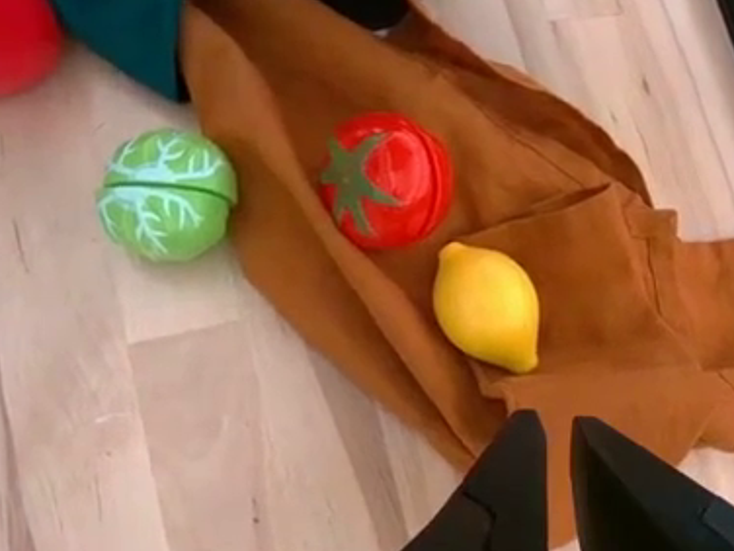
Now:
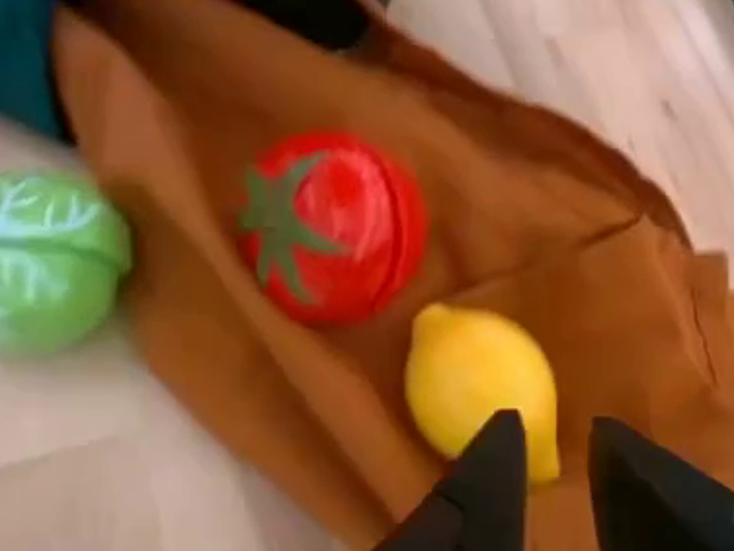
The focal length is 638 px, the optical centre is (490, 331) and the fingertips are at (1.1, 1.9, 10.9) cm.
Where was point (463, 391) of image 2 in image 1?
[474, 307]
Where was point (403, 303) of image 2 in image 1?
[432, 237]
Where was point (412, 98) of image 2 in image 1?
[445, 79]
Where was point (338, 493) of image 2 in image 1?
[383, 370]
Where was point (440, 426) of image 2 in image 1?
[456, 329]
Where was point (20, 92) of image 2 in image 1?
[152, 66]
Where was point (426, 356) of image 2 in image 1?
[449, 280]
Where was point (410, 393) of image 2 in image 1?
[436, 304]
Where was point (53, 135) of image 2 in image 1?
[173, 98]
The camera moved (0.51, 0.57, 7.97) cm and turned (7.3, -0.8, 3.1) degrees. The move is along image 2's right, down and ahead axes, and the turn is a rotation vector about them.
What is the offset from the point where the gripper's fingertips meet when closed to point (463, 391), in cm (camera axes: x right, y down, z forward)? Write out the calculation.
Match in image 1: (474, 307)
Lens distortion: small
With the camera's turn undone = (474, 307) rotated by (-7.3, 0.8, -3.1) degrees = (484, 389)
Disparity in x = 484 - 463 = 21 px
Pixels from centre = 484 - 490 = -6 px
Depth = (focal length × move right - pixels from centre × move ahead) / disparity = (638 × 0.51 - (-6) × 7.97) / 21 = (325.38 - (-47.82)) / 21 = 373.2 / 21 = 17.8 cm
Right of the camera = (x - centre x) × depth / focal length = (463 - 490) × 17.8 / 638 = -0.8 cm
Down from the camera = (y - centre y) × depth / focal length = (391 - 331) × 17.8 / 638 = 1.7 cm
From the fingertips = (right, down, depth) - fingertips = (-0.8, 1.7, 17.8) - (1.1, 1.9, 10.9) = (-1.9, -0.2, 6.9) cm
Between the fingers? no
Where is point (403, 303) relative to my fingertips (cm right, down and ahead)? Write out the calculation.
Match in image 1: (432, 237)
Lens distortion: small
With the camera's turn undone = (432, 237) rotated by (-7.3, 0.8, -3.1) degrees = (439, 322)
Disparity in x = 439 - 403 = 36 px
Pixels from centre = 439 - 490 = -51 px
Depth = (focal length × move right - pixels from centre × move ahead) / disparity = (638 × 0.51 - (-51) × 7.97) / 36 = (325.38 - (-406.47)) / 36 = 731.85 / 36 = 20.3 cm
Right of the camera = (x - centre x) × depth / focal length = (403 - 490) × 20.3 / 638 = -2.8 cm
Down from the camera = (y - centre y) × depth / focal length = (303 - 331) × 20.3 / 638 = -0.9 cm
From the fingertips = (right, down, depth) - fingertips = (-2.8, -0.9, 20.3) - (1.1, 1.9, 10.9) = (-3.9, -2.8, 9.4) cm
Between the fingers? no
